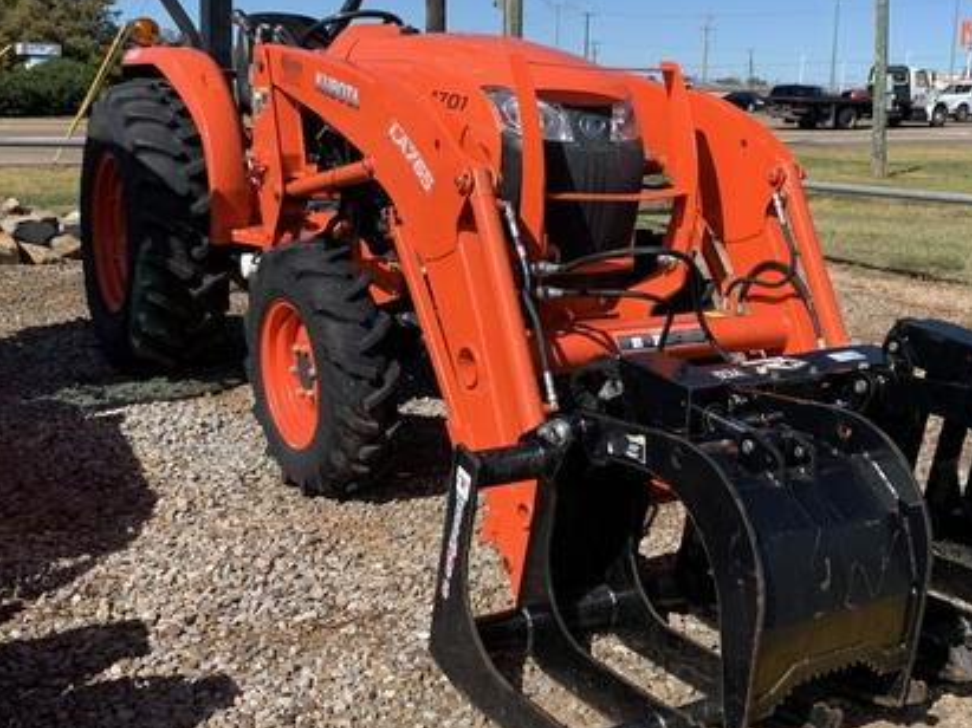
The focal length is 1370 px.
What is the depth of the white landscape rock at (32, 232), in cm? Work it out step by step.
Endpoints: (10, 231), (59, 230)
Real size ≈ 38.4 cm
Size in pixels = sqrt((59 - 10)^2 + (231 - 230)^2) = 49 px
Distance = focal length * real size / size in pixels = 1370 * 38.4 / 49 = 1073.6 cm
